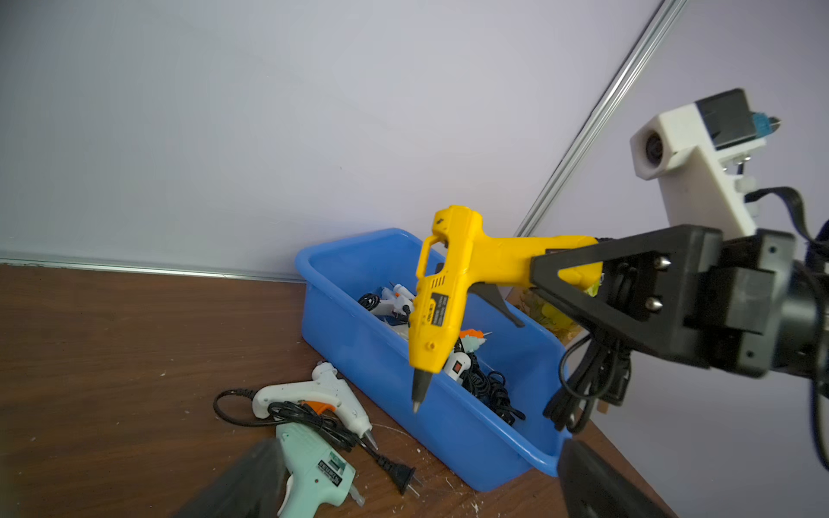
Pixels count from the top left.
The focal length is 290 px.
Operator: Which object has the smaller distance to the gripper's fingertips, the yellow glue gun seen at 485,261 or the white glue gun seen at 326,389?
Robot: The yellow glue gun
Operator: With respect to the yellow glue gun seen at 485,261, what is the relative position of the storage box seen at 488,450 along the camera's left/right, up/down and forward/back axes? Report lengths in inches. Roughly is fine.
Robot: 1 inch right, 7 inches down and 5 inches forward
